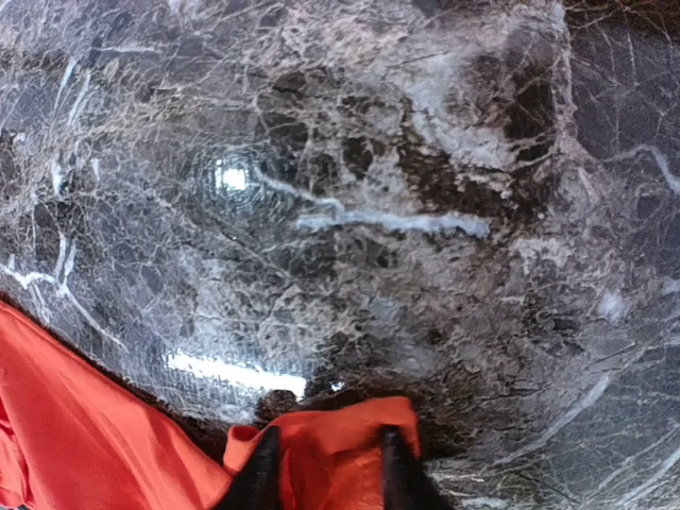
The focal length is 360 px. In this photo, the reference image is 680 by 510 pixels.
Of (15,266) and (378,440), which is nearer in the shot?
(378,440)

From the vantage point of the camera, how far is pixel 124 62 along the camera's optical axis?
0.329 feet

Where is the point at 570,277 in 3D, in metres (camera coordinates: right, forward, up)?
(0.057, 0.074, -0.005)

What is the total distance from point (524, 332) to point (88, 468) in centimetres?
19.0

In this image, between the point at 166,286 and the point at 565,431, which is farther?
the point at 166,286

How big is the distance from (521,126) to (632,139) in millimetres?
30

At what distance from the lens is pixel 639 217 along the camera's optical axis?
6.6 centimetres

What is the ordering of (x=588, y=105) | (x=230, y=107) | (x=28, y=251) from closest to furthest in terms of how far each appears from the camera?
(x=588, y=105) → (x=230, y=107) → (x=28, y=251)

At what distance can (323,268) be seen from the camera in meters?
0.09

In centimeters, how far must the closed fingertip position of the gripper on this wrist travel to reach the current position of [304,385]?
1.8

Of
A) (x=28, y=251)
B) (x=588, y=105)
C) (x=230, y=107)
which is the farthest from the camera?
(x=28, y=251)

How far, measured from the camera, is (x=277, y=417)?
0.11m

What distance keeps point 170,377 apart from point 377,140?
10.5 centimetres

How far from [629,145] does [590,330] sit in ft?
0.15

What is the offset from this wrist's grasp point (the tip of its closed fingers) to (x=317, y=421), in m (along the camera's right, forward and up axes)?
(-0.004, 0.000, 0.006)

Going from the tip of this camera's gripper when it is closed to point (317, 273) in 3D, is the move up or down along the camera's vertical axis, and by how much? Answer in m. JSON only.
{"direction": "up", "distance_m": 0.047}

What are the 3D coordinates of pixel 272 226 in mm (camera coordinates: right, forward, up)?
(-15, 94, 8)

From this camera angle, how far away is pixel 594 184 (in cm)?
6.8

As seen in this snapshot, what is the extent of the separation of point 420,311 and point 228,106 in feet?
0.24

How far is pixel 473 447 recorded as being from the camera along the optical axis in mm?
89

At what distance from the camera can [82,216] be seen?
11.9 centimetres

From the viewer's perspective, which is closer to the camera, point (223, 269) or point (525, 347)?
point (525, 347)

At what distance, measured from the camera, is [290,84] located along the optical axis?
85 mm

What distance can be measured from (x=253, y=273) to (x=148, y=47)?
84 mm

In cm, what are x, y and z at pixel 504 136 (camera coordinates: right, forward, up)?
(3.9, 7.3, 2.7)

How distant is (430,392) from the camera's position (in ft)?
0.29

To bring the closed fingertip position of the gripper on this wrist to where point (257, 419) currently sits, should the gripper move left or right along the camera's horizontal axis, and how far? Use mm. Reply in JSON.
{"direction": "left", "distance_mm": 24}
